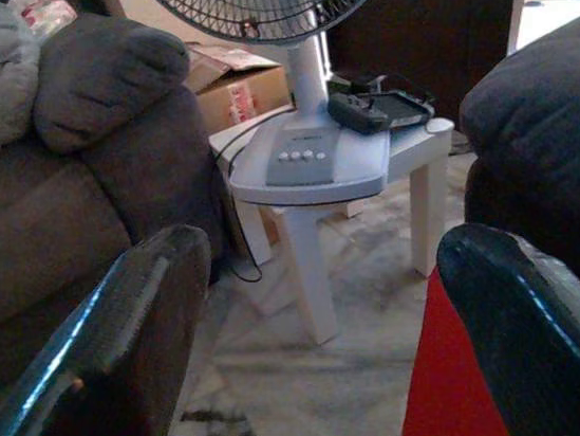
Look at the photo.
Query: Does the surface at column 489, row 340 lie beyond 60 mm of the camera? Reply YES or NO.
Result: YES
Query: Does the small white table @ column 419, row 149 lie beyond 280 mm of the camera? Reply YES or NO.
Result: YES
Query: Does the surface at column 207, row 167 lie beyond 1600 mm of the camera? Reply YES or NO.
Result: NO
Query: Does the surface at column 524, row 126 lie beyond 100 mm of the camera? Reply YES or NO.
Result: YES
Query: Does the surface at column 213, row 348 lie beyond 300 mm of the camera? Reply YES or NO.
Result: YES
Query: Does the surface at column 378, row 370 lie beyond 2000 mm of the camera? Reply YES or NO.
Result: NO
